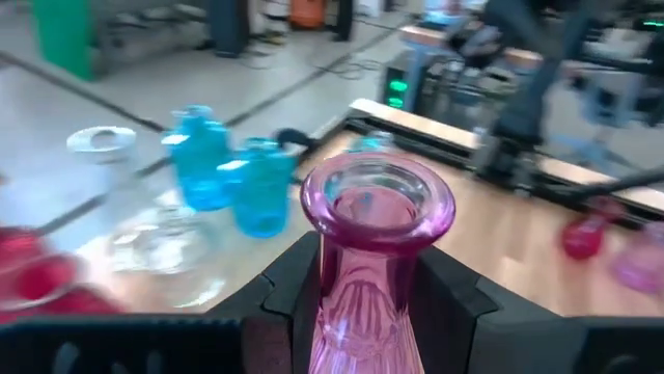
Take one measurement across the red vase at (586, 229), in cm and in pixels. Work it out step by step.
Real size ≈ 11.4 cm
Opposite edges: (570, 257), (608, 196)
Size in the image = √((608 − 570)² + (257 − 196)²) = 72 px
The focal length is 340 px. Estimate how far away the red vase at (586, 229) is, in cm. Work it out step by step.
Distance = focal length × real size ÷ size in the image = 340 × 11.4 ÷ 72 = 53.8 cm
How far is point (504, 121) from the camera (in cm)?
64.4
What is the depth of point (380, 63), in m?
3.674
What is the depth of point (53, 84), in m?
2.728
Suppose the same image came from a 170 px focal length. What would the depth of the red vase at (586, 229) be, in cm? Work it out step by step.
Distance = focal length × real size ÷ size in the image = 170 × 11.4 ÷ 72 = 26.9 cm
